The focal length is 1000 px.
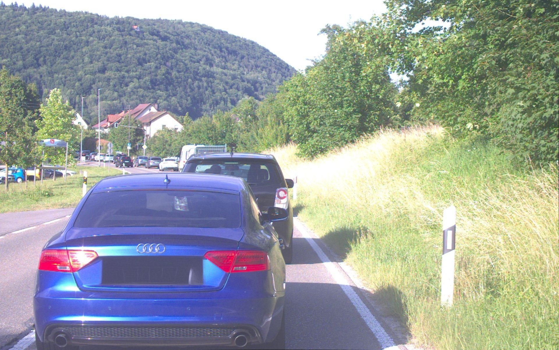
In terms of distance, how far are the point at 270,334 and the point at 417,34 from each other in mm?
21919

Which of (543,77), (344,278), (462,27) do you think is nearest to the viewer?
(344,278)

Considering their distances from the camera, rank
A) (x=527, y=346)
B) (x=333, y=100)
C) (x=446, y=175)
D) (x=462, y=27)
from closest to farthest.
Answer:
(x=527, y=346) → (x=446, y=175) → (x=462, y=27) → (x=333, y=100)

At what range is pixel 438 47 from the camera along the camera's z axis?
23004 millimetres

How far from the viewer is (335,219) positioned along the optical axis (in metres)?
22.7

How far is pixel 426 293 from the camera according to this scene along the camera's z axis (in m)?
10.7

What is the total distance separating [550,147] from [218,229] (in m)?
13.6

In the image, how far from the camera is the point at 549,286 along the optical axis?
334 inches

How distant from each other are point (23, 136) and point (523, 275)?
51.0 meters

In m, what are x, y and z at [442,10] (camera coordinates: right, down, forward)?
(4.46, -4.29, 26.92)

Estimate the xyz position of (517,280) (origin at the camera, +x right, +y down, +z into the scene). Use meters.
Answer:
(2.35, 1.06, 9.77)

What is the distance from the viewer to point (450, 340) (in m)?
7.98

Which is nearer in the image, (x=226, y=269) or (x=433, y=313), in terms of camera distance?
(x=226, y=269)

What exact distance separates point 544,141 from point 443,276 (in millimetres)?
8437

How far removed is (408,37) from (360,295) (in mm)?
17102

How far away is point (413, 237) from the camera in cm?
1610

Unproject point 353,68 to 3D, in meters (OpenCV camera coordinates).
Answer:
(4.33, -5.86, 57.23)

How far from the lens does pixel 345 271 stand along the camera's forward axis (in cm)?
1367

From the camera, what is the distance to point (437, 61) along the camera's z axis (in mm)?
25009

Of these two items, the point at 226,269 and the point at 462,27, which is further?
the point at 462,27

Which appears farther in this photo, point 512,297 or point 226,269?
point 512,297

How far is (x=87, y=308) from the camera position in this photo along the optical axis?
21.2 ft

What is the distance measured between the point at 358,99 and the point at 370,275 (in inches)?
1702
